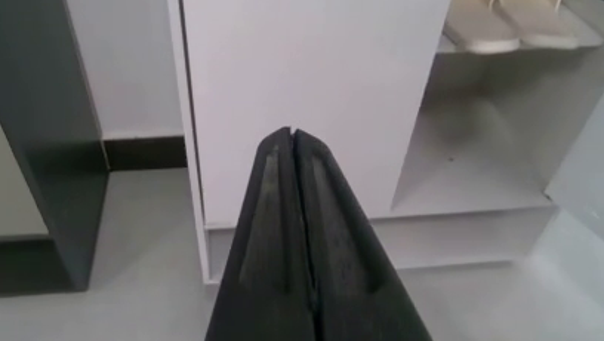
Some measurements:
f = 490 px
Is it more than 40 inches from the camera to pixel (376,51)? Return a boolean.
false
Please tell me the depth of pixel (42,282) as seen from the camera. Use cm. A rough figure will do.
approx. 63 centimetres
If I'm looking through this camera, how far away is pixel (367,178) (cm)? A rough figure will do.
approx. 57 centimetres
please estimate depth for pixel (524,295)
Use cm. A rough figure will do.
approx. 71 centimetres
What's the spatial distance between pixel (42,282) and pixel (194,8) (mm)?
approx. 461 millimetres
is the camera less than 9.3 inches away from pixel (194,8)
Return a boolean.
false
